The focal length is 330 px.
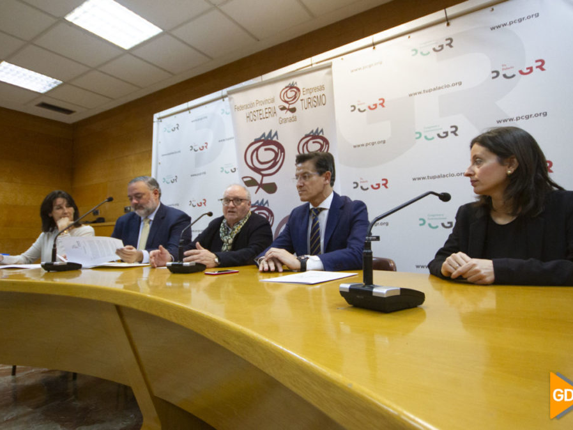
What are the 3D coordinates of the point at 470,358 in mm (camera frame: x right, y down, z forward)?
(232, 181, 420)

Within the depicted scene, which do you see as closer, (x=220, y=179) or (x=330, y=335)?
(x=330, y=335)

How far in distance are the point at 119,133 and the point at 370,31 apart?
13.7 feet

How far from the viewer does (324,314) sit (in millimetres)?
655

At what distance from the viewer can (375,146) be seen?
8.54 feet

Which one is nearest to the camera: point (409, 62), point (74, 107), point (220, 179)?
point (409, 62)

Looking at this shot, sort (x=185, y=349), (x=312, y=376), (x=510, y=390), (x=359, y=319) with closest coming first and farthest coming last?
(x=510, y=390), (x=312, y=376), (x=359, y=319), (x=185, y=349)

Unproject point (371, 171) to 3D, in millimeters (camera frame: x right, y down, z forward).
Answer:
(666, -340, 2604)

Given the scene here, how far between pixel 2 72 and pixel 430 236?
5.40m

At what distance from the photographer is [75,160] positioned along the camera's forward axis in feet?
20.3

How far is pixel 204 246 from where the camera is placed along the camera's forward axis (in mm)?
2740

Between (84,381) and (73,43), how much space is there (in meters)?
3.46

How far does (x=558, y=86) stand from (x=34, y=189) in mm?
7063

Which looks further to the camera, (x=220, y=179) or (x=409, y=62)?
(x=220, y=179)

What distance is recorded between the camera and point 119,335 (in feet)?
3.54

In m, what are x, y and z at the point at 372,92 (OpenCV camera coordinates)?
(0.68, -0.97, 2.64)

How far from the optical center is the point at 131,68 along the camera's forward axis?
415 cm

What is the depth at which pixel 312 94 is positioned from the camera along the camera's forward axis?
2.95 m

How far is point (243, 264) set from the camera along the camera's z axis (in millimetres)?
2077

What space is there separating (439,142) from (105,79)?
427 centimetres

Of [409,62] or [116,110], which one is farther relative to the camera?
[116,110]

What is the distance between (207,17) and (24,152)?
4.49 meters

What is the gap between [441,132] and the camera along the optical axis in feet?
7.76
